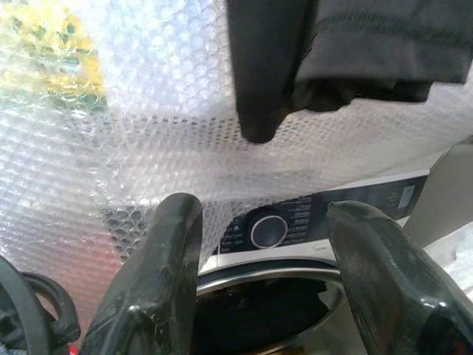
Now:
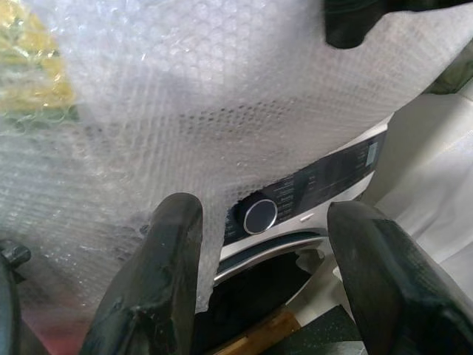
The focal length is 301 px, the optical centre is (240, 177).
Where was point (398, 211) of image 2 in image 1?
hidden
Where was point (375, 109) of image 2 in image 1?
[404, 147]
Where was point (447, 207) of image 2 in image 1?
out of view
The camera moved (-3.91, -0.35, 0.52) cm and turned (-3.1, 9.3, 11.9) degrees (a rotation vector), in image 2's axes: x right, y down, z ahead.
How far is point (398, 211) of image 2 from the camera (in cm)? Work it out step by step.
Same point in image 1: hidden, so can't triangulate
Depth by eye ~ 54.9 cm
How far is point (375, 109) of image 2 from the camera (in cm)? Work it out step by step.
Same point in image 1: (404, 147)
Lens distortion: small
Without the rotation = (404, 147) rotated by (3.1, -9.3, -11.9) degrees = (336, 107)
Disparity in x = 336 - 375 = -39 px
Pixels from centre = 336 - 240 = 96 px
Depth = (focal length * move right - pixels from centre * move ahead) / disparity = (301 * (-3.91) - 96 * 0.52) / (-39) = (-1176.91 - 49.92) / (-39) = -1226.83 / (-39) = 31.5 cm
